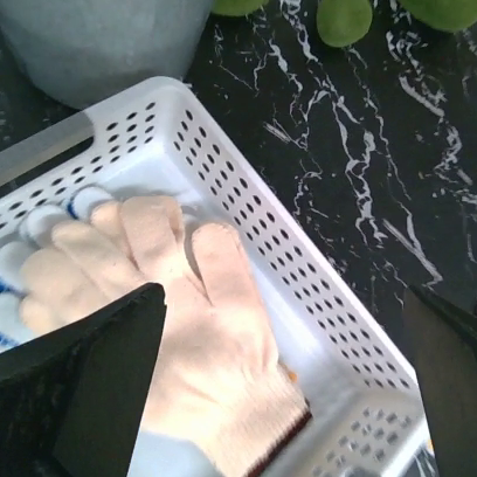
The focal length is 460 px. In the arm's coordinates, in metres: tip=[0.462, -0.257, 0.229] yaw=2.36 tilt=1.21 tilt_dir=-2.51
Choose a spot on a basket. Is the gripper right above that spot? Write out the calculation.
Basket: at (158, 143)
Where the gripper would land: (188, 339)
Gap right in the picture ~ -0.031 m
Gap up in the picture ~ 0.151 m
Picture right, in the arm's axes = (cos(yaw), sin(yaw)) = (cos(2.36), sin(2.36)) = (-0.710, 0.704)
Picture up, in the arm's axes = (-sin(yaw), cos(yaw)) = (-0.704, -0.710)
Move = gap right * picture right + gap up * picture up = -0.031 * (-0.710, 0.704) + 0.151 * (-0.704, -0.710) = (-0.084, -0.129) m
Goal = tip + move = (0.462, -0.257) + (-0.084, -0.129) = (0.378, -0.386) m
Distance to move = sqrt((-0.084)**2 + (-0.129)**2) = 0.154 m
Lined up (within 0.02 m)? 0.154 >= 0.02, so no
